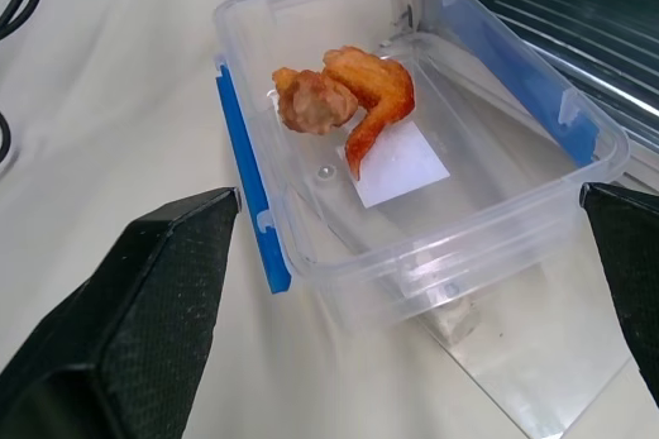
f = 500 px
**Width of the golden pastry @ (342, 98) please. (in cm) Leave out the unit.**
4.7

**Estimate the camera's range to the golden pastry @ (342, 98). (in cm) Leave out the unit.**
29.0

